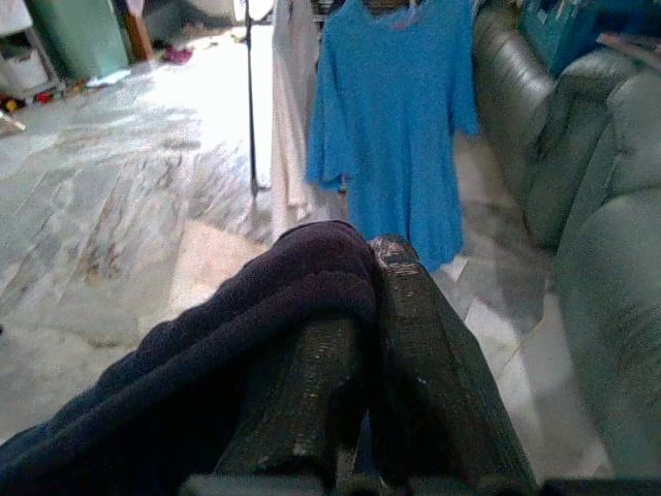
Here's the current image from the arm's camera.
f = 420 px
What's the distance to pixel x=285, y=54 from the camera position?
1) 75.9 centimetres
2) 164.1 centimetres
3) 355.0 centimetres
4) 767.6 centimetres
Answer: 1)
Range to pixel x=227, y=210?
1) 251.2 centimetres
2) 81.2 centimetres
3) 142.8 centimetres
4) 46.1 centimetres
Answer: 3)
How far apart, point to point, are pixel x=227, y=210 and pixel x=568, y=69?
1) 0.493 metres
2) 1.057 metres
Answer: 2)
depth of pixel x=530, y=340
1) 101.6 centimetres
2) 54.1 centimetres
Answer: 1)
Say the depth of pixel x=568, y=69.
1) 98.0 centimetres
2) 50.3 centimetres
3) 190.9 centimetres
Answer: 1)
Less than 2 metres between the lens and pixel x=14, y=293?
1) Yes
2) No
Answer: 1)
